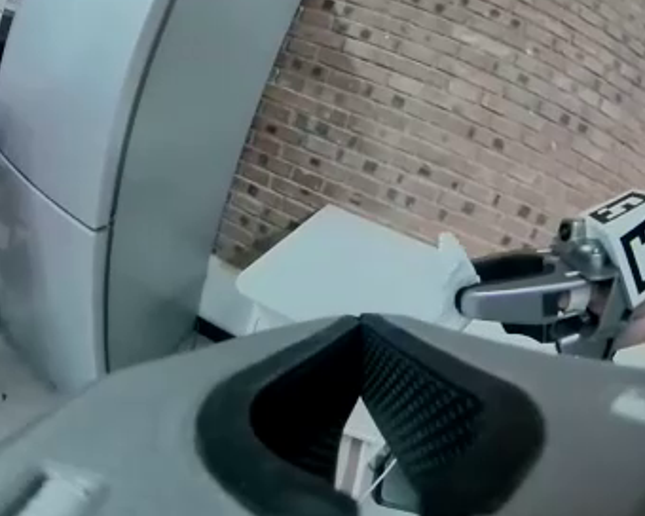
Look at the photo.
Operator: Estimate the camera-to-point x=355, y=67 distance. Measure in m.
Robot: about 0.800 metres
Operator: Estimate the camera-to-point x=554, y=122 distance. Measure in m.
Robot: about 0.710 metres
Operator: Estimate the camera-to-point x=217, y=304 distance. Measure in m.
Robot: about 1.218 metres
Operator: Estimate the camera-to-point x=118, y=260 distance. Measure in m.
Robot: about 0.597 metres
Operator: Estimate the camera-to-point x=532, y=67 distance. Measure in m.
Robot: about 0.659 metres
